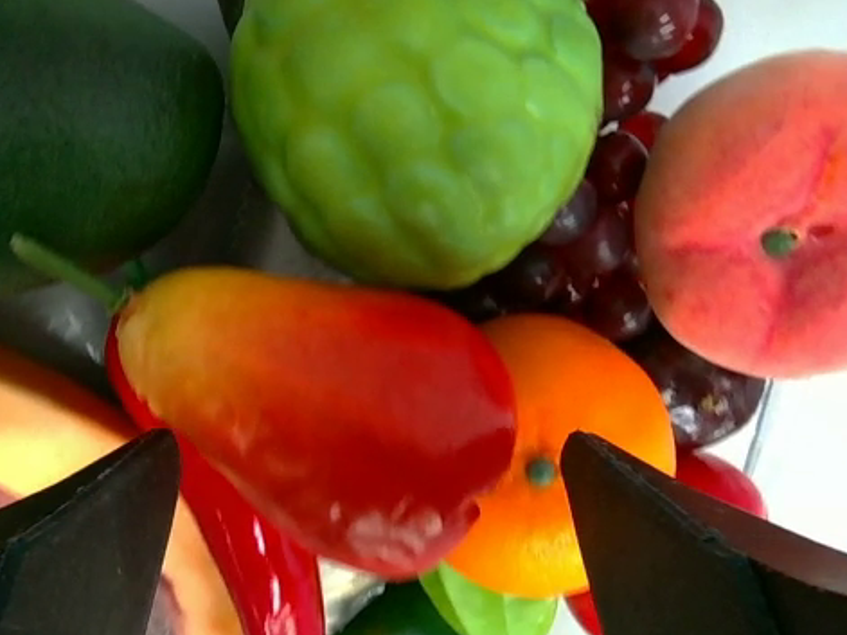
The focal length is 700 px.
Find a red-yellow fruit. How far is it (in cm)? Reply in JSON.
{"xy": [795, 213], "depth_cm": 16.0}
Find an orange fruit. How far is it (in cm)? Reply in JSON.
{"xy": [574, 382], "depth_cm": 17.0}
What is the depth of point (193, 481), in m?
0.170
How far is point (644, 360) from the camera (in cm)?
22.4
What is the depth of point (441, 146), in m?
0.124
